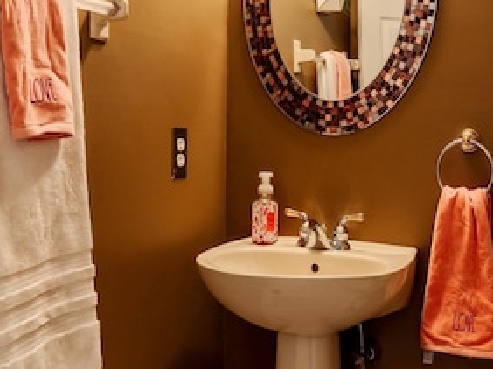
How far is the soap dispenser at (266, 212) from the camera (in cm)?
211.5
